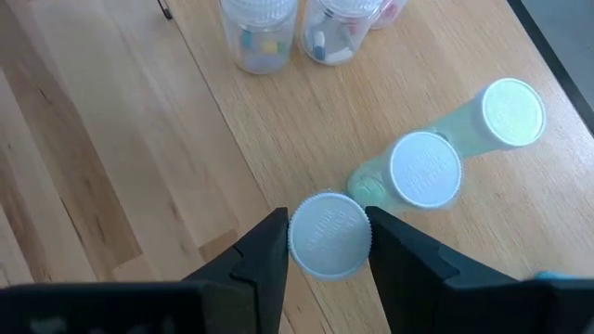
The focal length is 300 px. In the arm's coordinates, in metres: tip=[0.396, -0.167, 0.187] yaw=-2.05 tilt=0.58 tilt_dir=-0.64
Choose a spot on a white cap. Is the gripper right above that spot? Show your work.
White cap: at (329, 225)
Going straight down, the gripper lands at: (332, 218)
Offset right in the picture ≈ -0.005 m
Offset up in the picture ≈ -0.004 m
Picture right, in the arm's axes = (cos(yaw), sin(yaw)) = (cos(-2.05), sin(-2.05)) = (-0.461, -0.887)
Picture up, in the arm's axes = (-sin(yaw), cos(yaw)) = (0.887, -0.461)
Move = offset right · picture right + offset up · picture up = -0.005 · (-0.461, -0.887) + (-0.004) · (0.887, -0.461) = (-0.001, 0.006) m
Goal = tip + move = (0.396, -0.167) + (-0.001, 0.006) = (0.395, -0.161) m
Distance to move = √((-0.001)² + 0.006²) = 0.006 m
Lined up (within 0.02 m)? 0.006 < 0.02, so yes
